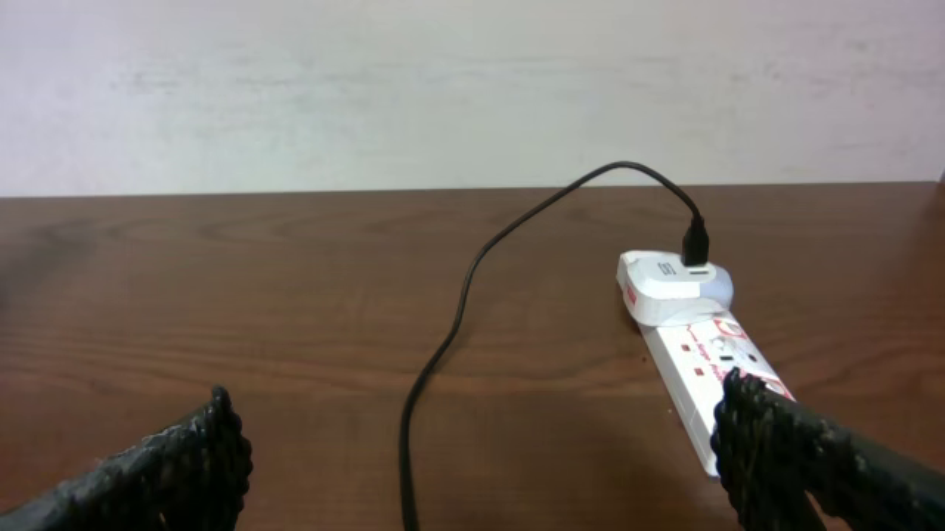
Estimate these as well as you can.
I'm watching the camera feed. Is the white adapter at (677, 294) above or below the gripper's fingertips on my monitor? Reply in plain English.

In the picture, the white adapter at (677, 294) is above the gripper's fingertips.

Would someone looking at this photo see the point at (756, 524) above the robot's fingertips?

No.

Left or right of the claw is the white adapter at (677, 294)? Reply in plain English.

Pretty sure it's right.

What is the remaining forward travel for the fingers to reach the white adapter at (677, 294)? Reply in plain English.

Close to 21.5 cm.

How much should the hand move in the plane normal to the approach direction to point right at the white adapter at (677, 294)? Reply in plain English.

Shift 14.0 cm right and 8.2 cm down.

